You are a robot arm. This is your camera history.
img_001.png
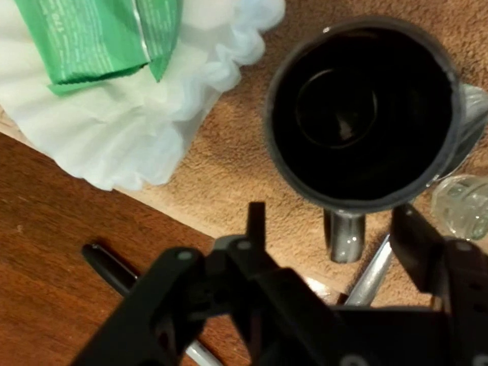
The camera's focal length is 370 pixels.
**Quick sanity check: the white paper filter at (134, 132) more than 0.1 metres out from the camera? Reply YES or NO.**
YES

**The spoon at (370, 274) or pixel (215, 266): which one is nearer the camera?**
Pixel (215, 266).

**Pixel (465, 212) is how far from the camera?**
I'd estimate 0.191 metres.

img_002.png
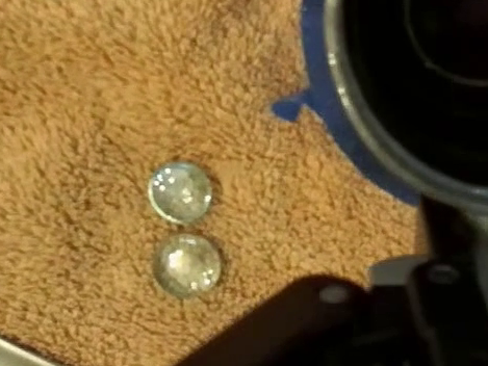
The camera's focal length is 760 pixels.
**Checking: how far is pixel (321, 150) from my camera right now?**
I'd say 0.225 metres.

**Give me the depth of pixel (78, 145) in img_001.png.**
That's 0.204 metres.

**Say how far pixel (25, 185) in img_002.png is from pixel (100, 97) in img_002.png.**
Best guess: 0.035 metres.

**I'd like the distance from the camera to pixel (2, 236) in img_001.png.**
The camera is 0.265 metres from pixel (2, 236) in img_001.png.

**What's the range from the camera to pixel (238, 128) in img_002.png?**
Depth: 0.224 metres.

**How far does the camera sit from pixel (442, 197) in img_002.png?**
Pixel (442, 197) in img_002.png sits about 0.136 metres away.

